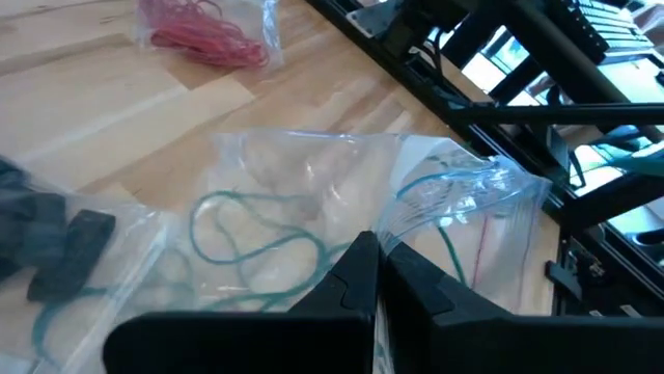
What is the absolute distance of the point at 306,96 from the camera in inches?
15.49

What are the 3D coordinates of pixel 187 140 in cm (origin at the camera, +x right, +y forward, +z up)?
(-12.9, 29.1, 4.3)

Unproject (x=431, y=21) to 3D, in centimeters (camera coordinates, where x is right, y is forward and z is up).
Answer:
(12.7, 44.1, 22.3)

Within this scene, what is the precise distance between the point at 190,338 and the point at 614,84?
734 mm

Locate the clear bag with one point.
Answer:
(312, 197)

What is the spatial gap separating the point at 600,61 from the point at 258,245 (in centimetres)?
65.4

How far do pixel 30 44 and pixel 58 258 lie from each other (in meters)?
0.201

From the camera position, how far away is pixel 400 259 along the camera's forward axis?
8.2 cm

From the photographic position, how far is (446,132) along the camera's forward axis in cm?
48.9

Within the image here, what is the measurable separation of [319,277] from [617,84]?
0.619 m

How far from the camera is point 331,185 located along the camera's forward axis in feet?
1.107

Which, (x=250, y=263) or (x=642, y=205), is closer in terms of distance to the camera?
(x=250, y=263)

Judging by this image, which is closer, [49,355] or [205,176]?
[49,355]

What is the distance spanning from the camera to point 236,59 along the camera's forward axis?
1.170ft

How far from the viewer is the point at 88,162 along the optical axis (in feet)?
0.804

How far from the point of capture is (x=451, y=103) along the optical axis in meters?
0.488

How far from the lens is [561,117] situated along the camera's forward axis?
1.353ft

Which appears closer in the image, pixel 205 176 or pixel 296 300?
pixel 296 300
